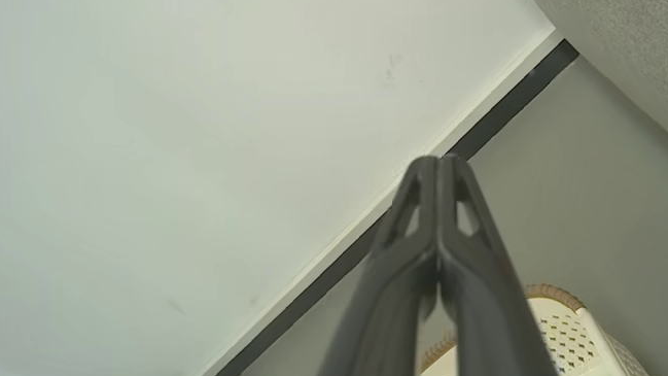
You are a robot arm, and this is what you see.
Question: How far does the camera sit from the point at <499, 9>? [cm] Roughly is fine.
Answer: approx. 65cm

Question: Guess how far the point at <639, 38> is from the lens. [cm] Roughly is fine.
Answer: approx. 27cm

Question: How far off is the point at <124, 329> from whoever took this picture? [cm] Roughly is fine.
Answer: approx. 101cm

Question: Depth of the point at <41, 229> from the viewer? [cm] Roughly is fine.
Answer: approx. 86cm

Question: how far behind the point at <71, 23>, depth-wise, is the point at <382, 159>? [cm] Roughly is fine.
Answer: approx. 14cm

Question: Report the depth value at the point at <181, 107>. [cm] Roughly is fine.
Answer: approx. 73cm

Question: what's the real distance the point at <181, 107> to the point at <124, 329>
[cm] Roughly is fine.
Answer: approx. 49cm

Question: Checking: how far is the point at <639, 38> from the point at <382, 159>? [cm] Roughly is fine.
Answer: approx. 54cm

